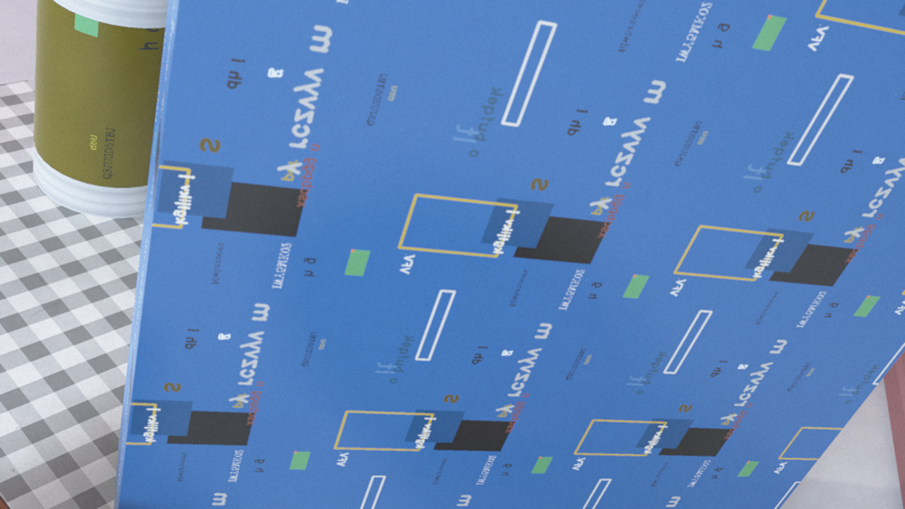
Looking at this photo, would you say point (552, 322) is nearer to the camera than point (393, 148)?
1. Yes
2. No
2.
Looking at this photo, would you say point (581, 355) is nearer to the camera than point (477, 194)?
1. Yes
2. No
2.
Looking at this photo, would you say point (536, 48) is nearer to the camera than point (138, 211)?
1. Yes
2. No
1.
